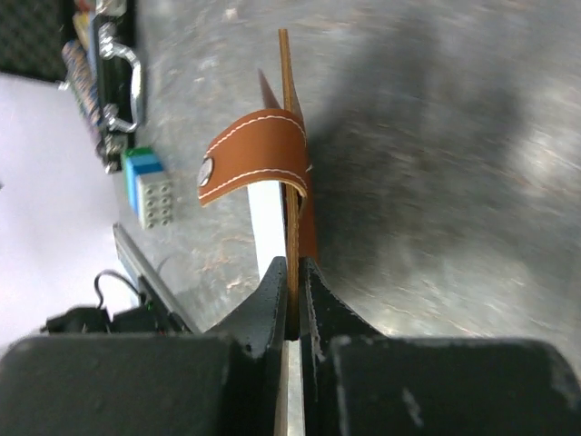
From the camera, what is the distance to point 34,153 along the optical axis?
707 millimetres

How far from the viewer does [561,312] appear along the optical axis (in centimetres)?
12.4

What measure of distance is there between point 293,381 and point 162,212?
0.390m

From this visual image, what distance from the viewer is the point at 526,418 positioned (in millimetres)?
29

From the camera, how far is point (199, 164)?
1.166ft

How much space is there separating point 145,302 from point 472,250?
591 mm

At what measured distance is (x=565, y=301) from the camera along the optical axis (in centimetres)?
12.2

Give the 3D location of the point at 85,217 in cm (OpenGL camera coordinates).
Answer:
(-41.0, 0.1, -79.1)

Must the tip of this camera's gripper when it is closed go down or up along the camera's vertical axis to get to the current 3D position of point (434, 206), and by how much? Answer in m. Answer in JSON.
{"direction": "up", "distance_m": 0.022}

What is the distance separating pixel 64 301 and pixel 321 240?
2.573 ft

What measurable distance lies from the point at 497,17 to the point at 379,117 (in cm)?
5.9

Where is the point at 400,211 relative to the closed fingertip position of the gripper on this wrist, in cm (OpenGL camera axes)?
(4.6, 2.1, -2.1)

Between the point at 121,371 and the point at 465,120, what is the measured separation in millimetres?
137

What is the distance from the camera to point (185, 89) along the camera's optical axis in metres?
0.344

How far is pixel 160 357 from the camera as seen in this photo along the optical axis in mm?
33

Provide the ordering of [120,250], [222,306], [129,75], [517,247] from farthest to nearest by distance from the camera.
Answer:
[120,250] → [129,75] → [222,306] → [517,247]

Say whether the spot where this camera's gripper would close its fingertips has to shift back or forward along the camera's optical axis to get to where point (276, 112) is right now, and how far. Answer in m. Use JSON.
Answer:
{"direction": "back", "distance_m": 0.029}

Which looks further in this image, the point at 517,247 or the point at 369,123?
the point at 369,123

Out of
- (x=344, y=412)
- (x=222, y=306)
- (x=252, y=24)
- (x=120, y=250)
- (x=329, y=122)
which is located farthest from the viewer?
(x=120, y=250)

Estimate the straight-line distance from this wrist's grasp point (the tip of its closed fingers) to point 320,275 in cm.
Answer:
3.0

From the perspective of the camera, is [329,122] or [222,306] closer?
[329,122]

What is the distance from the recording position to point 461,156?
141mm

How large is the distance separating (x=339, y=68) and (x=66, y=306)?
0.845 m

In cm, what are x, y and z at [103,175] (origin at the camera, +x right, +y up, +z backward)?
(-37.2, 8.4, -78.4)

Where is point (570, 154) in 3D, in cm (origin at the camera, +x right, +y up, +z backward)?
(8.2, 1.8, -11.2)

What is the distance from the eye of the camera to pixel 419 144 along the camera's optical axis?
155 mm
